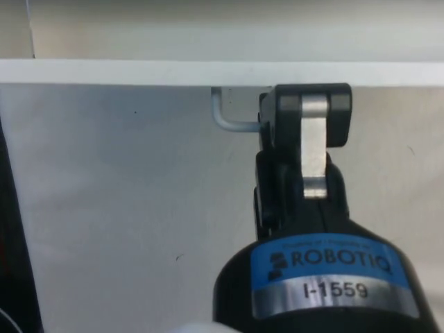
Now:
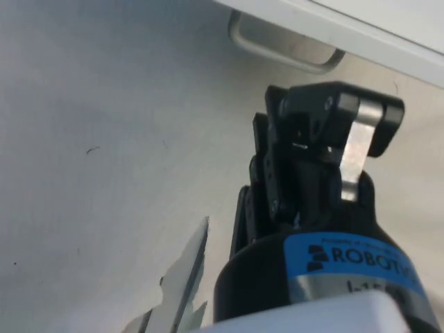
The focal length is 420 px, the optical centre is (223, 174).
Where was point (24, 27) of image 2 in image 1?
[111, 188]
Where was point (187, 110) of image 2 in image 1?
[238, 212]
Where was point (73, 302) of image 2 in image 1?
out of view
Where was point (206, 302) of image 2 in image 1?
out of view
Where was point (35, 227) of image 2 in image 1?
[155, 317]
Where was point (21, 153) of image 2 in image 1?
[132, 270]
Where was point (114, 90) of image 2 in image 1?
[181, 212]
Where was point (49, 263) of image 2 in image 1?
out of view
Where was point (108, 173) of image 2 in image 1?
[194, 270]
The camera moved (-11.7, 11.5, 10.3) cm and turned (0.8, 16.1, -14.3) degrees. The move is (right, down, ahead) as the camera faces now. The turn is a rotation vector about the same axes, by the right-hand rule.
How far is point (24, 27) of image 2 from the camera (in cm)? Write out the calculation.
Match in image 1: (111, 188)
Lens distortion: small
Without the rotation = (111, 188) rotated by (-0.8, -16.1, 14.3) degrees = (-29, 148)
Disparity in y = 148 - 27 = 121 px
Pixels from centre = 148 - 174 = -26 px
Depth = (focal length * move down - pixels from centre * move ahead) / disparity = (420 * 11.5 - (-26) * 10.3) / 121 = (4830 - (-267.8)) / 121 = 5097.8 / 121 = 42.1 cm
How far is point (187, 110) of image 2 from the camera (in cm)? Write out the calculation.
Match in image 1: (238, 212)
Lens distortion: small
Without the rotation = (238, 212) rotated by (-0.8, -16.1, 14.3) degrees = (108, 207)
Disparity in y = 207 - 110 = 97 px
Pixels from centre = 207 - 174 = 33 px
Depth = (focal length * move down - pixels from centre * move ahead) / disparity = (420 * 11.5 - 33 * 10.3) / 97 = (4830 - 339.9) / 97 = 4490.1 / 97 = 46.3 cm
